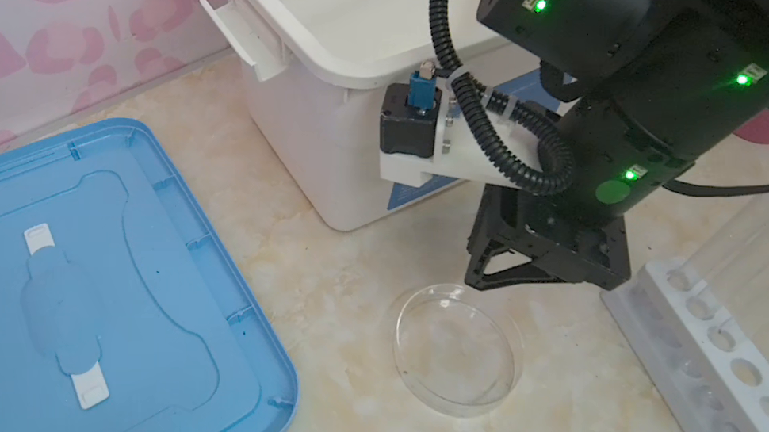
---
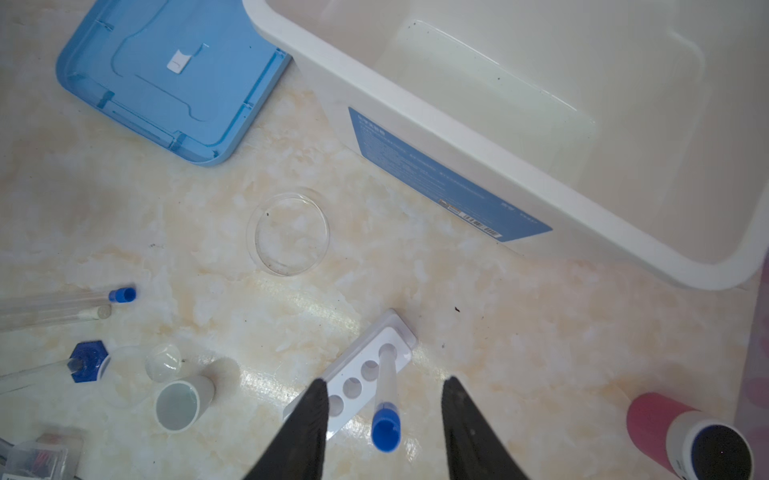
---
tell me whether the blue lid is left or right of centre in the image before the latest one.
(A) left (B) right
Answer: (A) left
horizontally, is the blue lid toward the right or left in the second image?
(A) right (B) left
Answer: (B) left
